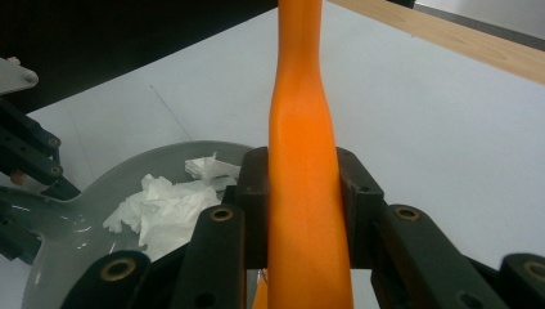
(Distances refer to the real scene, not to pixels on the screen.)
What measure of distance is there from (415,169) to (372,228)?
0.569 feet

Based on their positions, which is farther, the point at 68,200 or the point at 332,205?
the point at 68,200

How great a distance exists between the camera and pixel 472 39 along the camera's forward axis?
1.182 ft

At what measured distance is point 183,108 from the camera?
0.987 ft

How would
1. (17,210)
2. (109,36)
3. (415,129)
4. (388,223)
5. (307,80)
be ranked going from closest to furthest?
(388,223) → (307,80) → (17,210) → (415,129) → (109,36)

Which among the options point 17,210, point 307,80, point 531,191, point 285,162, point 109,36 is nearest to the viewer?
point 285,162

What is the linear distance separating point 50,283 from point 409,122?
0.973 feet

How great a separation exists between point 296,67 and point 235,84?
0.219 meters

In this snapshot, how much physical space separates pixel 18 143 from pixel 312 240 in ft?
0.719

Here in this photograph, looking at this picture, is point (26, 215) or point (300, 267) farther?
point (26, 215)

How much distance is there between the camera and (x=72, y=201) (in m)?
0.196

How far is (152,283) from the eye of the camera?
0.192 ft

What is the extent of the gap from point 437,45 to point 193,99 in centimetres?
29.0

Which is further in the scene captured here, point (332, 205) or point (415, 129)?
point (415, 129)

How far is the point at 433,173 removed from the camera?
0.221 m

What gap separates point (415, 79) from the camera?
294 millimetres

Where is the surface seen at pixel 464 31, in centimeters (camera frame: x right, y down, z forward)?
(26.0, -16.5, 37.3)

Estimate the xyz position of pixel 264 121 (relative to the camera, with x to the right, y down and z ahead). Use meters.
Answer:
(-0.008, -0.032, 0.276)

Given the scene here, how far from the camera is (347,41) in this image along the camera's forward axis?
1.150 ft

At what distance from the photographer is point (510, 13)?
1.288 meters

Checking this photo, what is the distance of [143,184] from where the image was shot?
0.709 ft

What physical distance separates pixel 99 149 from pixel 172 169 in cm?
10.5

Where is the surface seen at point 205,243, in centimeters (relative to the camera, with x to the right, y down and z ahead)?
(-1.4, 1.9, 6.0)
